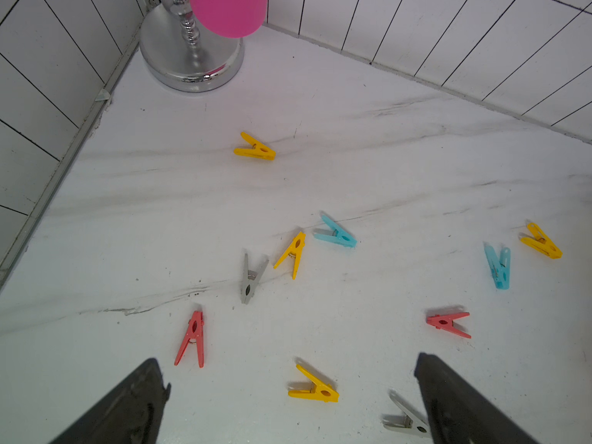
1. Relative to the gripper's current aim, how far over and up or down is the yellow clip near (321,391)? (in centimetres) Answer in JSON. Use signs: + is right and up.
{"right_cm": 4.5, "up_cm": -20.8}
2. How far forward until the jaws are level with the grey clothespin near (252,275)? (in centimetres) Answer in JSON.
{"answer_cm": 19.6}
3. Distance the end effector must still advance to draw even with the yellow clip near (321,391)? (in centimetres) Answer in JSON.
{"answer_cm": 11.8}
